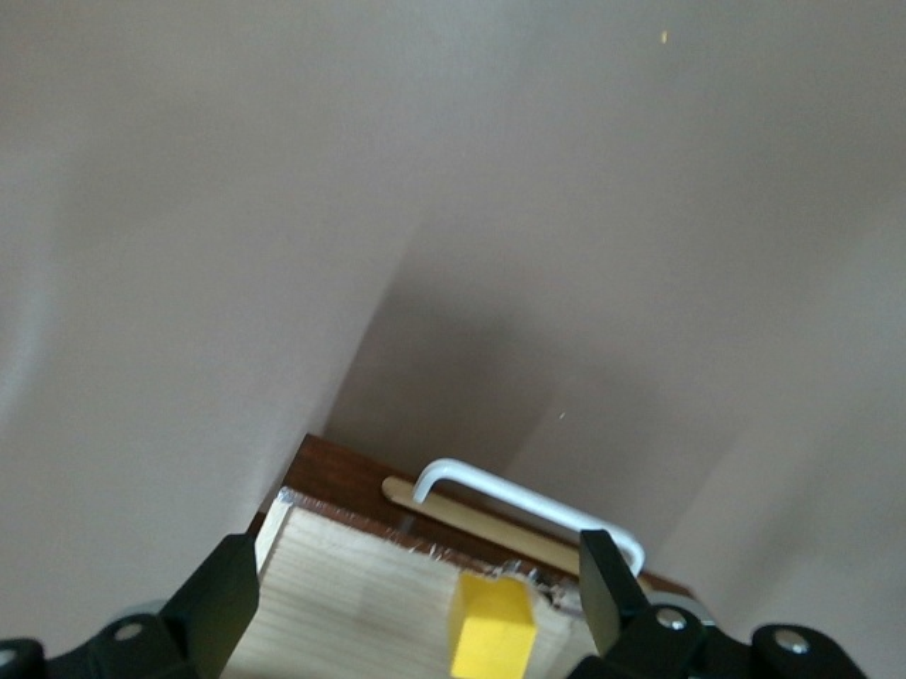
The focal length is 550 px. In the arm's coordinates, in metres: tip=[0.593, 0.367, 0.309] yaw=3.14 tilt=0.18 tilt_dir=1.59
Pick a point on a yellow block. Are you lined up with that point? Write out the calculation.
Yellow block: pixel (491, 623)
Spot straight below the gripper: (437, 302)
Offset right in the picture ≈ 0.033 m
Offset up in the picture ≈ -0.171 m
Picture right, in the arm's axes = (cos(yaw), sin(yaw)) = (cos(3.14), sin(3.14)) = (-1.000, 0.002)
Picture up, in the arm's axes = (-sin(yaw), cos(yaw)) = (-0.002, -1.000)
Move = offset right · picture right + offset up · picture up = 0.033 · (-1.000, 0.002) + (-0.171) · (-0.002, -1.000) = (-0.033, 0.171) m
Target = tip + move = (0.593, 0.367) + (-0.033, 0.171) = (0.560, 0.538) m
Length of the move = √((-0.033)² + 0.171²) = 0.174 m
Lined up (within 0.02 m)? 0.174 ≥ 0.02, so no
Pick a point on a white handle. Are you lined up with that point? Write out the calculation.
White handle: pixel (448, 467)
Spot straight below the gripper: (437, 302)
Offset right in the picture ≈ 0.007 m
Offset up in the picture ≈ -0.073 m
Picture right, in the arm's axes = (cos(yaw), sin(yaw)) = (cos(3.14), sin(3.14)) = (-1.000, 0.002)
Picture up, in the arm's axes = (-sin(yaw), cos(yaw)) = (-0.002, -1.000)
Move = offset right · picture right + offset up · picture up = 0.007 · (-1.000, 0.002) + (-0.073) · (-0.002, -1.000) = (-0.007, 0.073) m
Target = tip + move = (0.593, 0.367) + (-0.007, 0.073) = (0.586, 0.440) m
Length of the move = √((-0.007)² + 0.073²) = 0.073 m
Lined up (within 0.02 m)? 0.073 ≥ 0.02, so no
